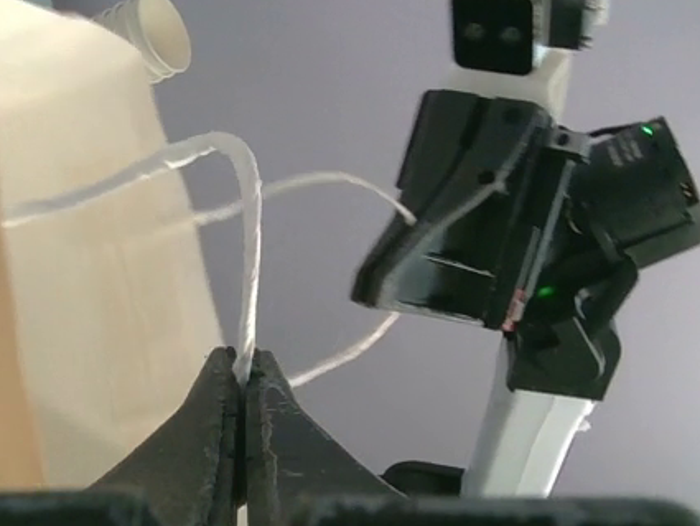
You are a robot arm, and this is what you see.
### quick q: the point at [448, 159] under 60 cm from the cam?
yes

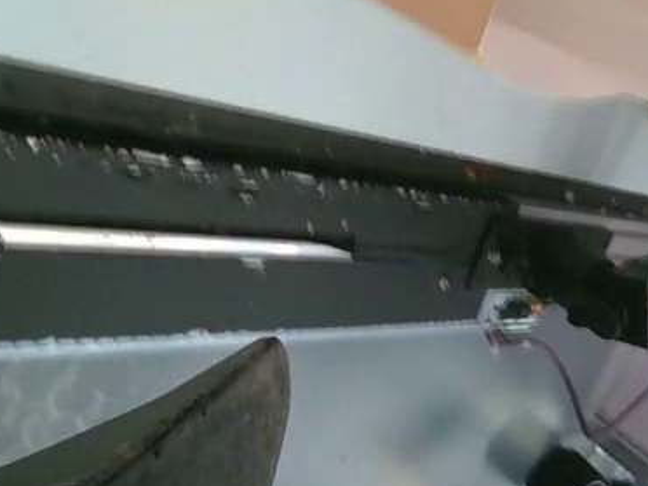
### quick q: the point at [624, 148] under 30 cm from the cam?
no

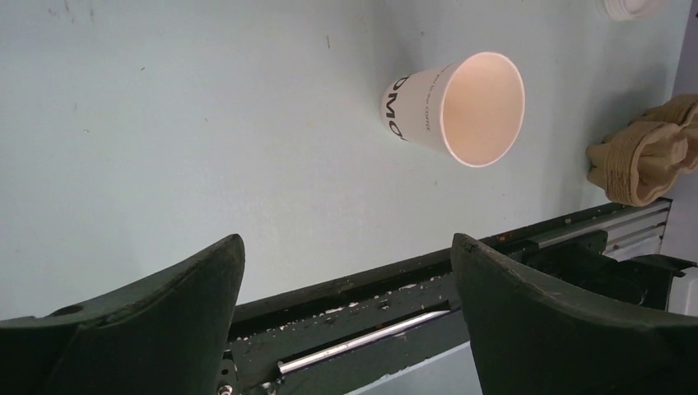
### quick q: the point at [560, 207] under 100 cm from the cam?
yes

